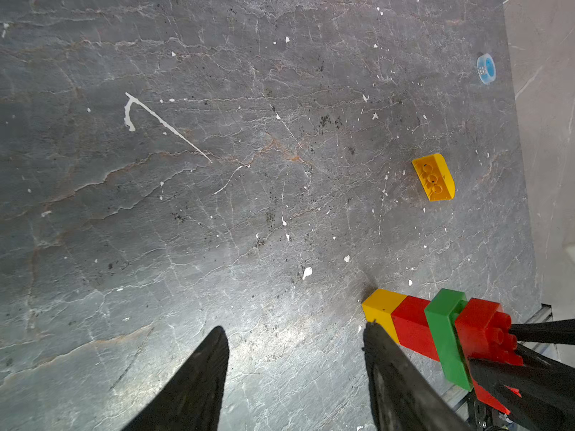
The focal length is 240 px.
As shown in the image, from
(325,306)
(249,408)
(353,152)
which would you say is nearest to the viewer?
(249,408)

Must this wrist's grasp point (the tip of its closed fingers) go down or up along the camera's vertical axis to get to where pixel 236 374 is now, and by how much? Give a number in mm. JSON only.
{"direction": "down", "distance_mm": 70}

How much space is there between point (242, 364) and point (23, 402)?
4.83 inches

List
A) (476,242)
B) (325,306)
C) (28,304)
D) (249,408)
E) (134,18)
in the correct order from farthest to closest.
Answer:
1. (476,242)
2. (325,306)
3. (249,408)
4. (134,18)
5. (28,304)

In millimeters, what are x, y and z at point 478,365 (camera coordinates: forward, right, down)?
(165, 132, 97)

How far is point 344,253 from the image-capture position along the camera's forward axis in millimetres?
256

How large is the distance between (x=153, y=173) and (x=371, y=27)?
31.0 cm

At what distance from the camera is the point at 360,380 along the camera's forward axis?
257 millimetres

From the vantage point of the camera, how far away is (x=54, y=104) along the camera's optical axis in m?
0.151

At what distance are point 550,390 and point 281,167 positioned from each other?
0.219 m

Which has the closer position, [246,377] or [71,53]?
[71,53]

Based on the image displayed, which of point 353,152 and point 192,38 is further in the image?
point 353,152

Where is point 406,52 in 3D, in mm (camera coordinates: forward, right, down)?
(332, 172, -219)

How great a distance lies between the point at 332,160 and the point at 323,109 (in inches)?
2.00

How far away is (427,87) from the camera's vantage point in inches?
13.96

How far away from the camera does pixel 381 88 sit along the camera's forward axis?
30.1 centimetres

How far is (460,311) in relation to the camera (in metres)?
0.186

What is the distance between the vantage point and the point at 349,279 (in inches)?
10.15

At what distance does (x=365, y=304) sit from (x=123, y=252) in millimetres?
224

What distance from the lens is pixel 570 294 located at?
1.721 ft

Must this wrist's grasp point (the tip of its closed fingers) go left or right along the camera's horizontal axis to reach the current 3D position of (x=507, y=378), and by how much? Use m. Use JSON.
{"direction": "right", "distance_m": 0.133}

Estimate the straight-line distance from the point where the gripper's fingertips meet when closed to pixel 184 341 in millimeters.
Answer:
119

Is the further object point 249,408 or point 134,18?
point 249,408

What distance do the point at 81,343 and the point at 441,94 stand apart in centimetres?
50.2

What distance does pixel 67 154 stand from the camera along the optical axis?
15.3cm

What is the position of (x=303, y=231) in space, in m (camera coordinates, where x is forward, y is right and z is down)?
(0.233, 0.016, 0.014)

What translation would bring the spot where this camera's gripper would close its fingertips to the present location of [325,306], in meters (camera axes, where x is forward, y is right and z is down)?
(0.143, 0.034, 0.037)
